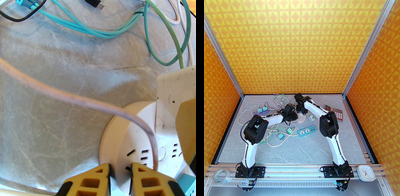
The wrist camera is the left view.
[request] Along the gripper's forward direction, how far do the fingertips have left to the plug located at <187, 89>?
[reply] ~0.3 in
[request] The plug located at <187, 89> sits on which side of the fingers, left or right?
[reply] right
